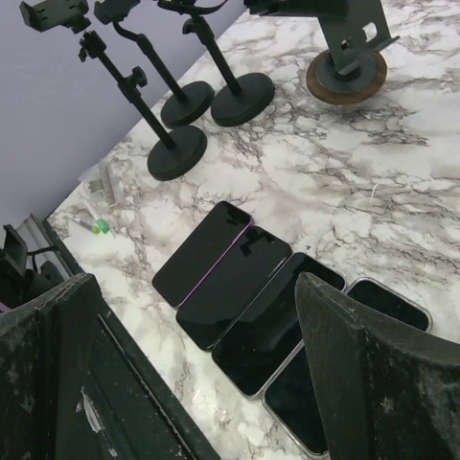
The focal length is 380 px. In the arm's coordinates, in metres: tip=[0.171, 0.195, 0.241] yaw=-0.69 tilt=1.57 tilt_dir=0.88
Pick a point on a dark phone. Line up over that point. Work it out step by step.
Dark phone: pixel (365, 291)
Spot straight below the gripper: (341, 416)
Error right in the image ≈ 0.047 m
Error up in the image ≈ 0.097 m
Image right, in the arm's axes = (cos(yaw), sin(yaw)) = (cos(-0.69), sin(-0.69)) = (0.771, -0.637)
Image up, in the arm's axes = (-sin(yaw), cos(yaw)) = (0.637, 0.771)
Move = error right * image right + error up * image up = 0.047 * (0.771, -0.637) + 0.097 * (0.637, 0.771) = (0.098, 0.045) m
Goal = tip + move = (0.171, 0.195) + (0.098, 0.045) = (0.269, 0.240) m
Length of the move = sqrt(0.098^2 + 0.045^2) = 0.108 m
Lined up to begin with (within 0.02 m)? 0.108 >= 0.02, so no
